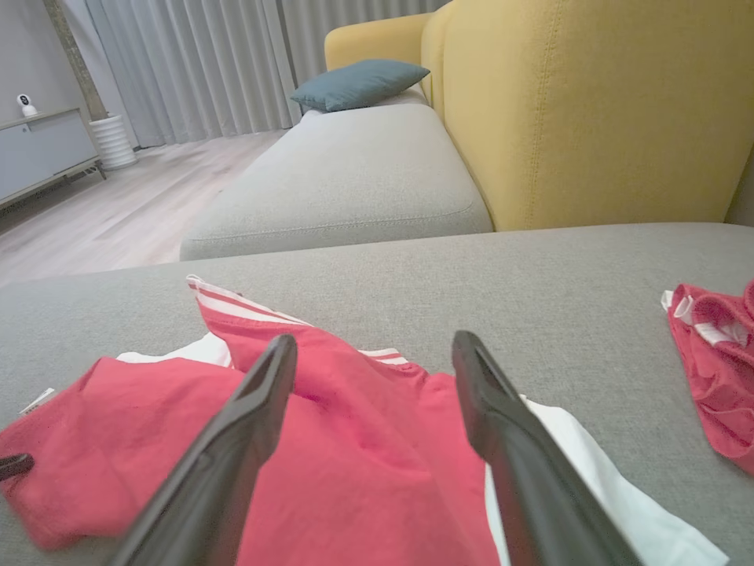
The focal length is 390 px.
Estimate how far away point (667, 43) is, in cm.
42.1
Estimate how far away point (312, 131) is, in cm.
121.7
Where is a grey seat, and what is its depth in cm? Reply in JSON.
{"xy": [551, 292], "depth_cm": 33.0}
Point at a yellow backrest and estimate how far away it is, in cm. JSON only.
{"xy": [600, 95], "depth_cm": 45.8}
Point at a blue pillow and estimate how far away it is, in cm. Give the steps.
Location: (363, 83)
Endpoints: (300, 104), (419, 66)
Apparent span = sqrt((419 - 300)^2 + (104 - 66)^2) = 125 px
Real span: about 53.4 cm
Distance from the camera = focal length * real span / apparent span = 390 * 53.4 / 125 = 166.6 cm
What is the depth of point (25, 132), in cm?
222.4
